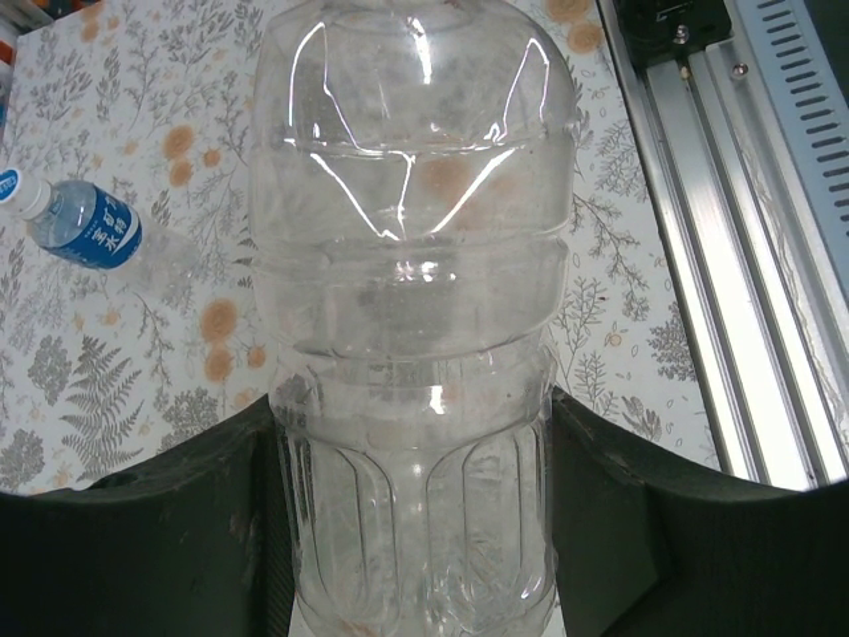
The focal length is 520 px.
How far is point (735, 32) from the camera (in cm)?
38.3
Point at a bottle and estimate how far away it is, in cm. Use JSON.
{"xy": [74, 219], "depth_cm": 38.2}
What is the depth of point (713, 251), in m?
0.35
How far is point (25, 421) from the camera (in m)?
0.51
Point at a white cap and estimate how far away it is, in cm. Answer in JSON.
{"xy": [24, 195], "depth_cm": 35.6}
